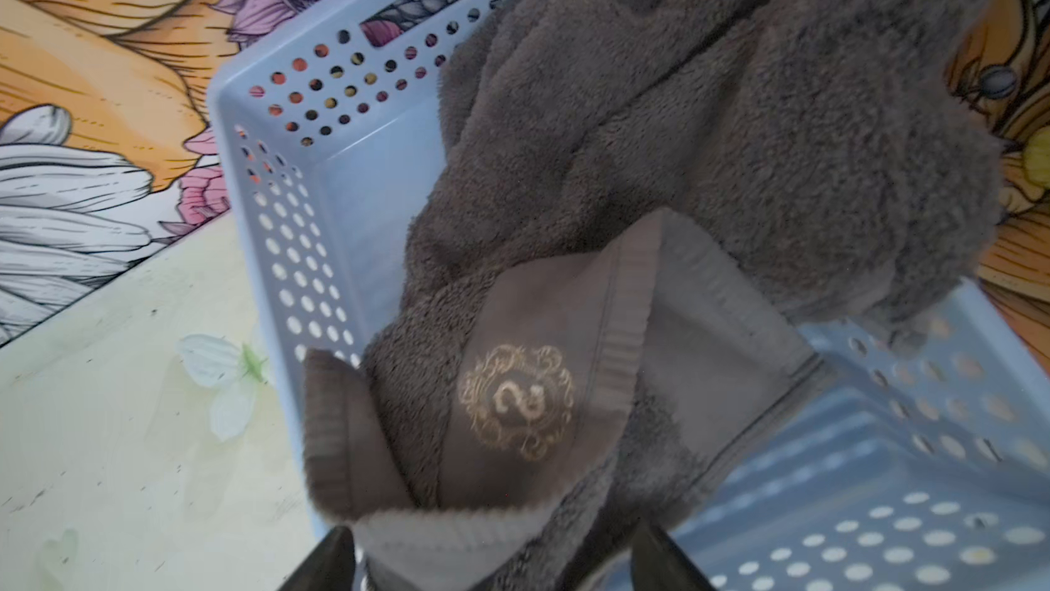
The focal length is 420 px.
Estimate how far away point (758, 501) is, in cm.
21.2
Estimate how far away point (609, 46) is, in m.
0.198
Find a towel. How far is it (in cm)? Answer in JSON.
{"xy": [721, 168], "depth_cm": 17.8}
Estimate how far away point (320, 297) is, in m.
0.241
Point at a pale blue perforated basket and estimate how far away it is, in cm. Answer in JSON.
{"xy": [905, 530], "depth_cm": 16.4}
